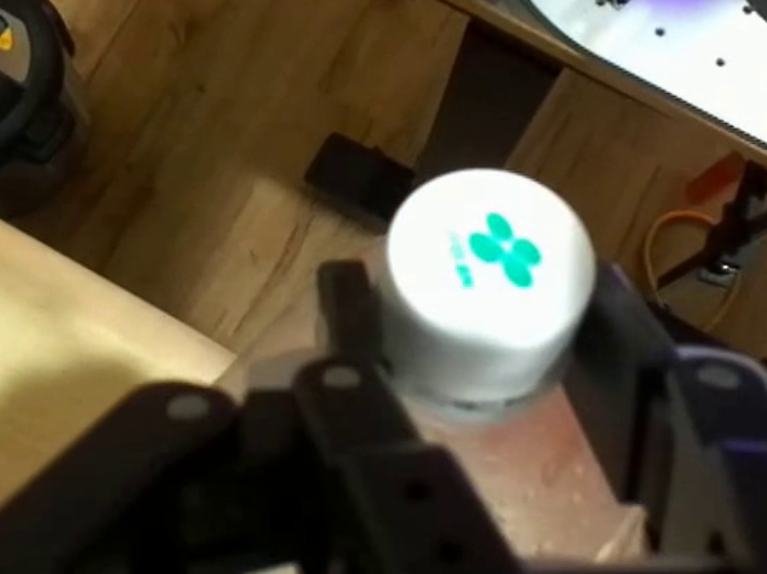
Width-wise, the white cap near column 487, row 277 comes in at 3.0 cm.
Along the camera's viewing axis, the white cap near column 487, row 277 is 15.0 cm out.
